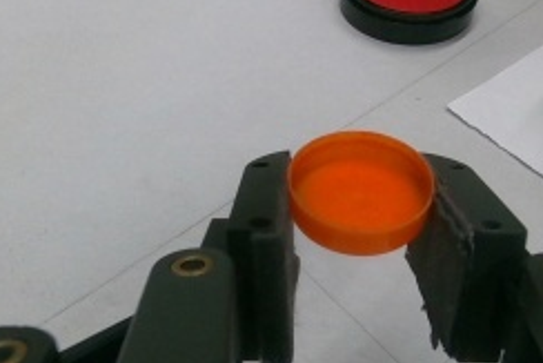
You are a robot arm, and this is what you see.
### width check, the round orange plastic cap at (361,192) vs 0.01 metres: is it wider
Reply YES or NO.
YES

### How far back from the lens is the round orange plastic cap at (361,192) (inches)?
Somewhere near 3.4 inches.

